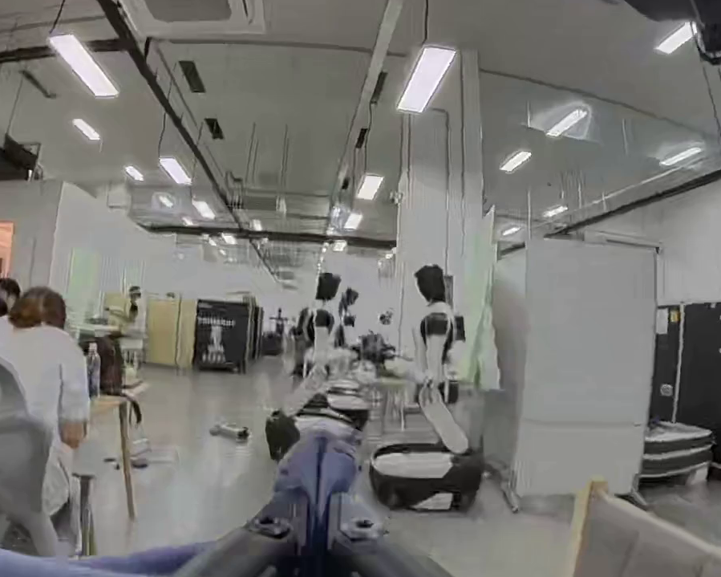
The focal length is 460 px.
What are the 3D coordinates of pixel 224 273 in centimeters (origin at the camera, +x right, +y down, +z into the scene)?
(-222.1, -25.6, 726.8)

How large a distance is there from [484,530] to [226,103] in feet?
22.934

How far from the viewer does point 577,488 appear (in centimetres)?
267.9

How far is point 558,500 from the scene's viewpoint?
271.3cm

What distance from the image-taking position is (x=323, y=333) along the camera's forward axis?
11.480 feet

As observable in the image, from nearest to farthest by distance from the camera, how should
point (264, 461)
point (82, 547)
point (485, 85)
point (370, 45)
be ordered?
point (82, 547)
point (264, 461)
point (370, 45)
point (485, 85)

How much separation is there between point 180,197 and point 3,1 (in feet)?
14.554

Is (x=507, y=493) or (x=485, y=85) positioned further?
(x=485, y=85)

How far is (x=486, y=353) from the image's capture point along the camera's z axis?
3355mm

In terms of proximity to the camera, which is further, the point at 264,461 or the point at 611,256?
the point at 264,461

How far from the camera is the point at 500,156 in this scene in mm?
6670

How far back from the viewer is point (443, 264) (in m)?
5.794

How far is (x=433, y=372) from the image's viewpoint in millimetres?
2660

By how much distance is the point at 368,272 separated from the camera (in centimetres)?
711.2

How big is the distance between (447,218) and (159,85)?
13.069 ft

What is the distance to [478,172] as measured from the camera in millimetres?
5845

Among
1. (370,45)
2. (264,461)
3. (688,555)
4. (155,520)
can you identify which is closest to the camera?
(688,555)

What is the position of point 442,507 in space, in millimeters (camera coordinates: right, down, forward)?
(512, 1319, 2540)

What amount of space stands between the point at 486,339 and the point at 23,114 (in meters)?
7.260

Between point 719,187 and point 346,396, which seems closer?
point 346,396

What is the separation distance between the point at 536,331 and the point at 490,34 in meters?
4.455

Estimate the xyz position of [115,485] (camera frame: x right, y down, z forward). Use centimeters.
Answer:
(-150.4, 122.9, 238.8)

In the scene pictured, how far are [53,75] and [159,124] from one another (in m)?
1.931
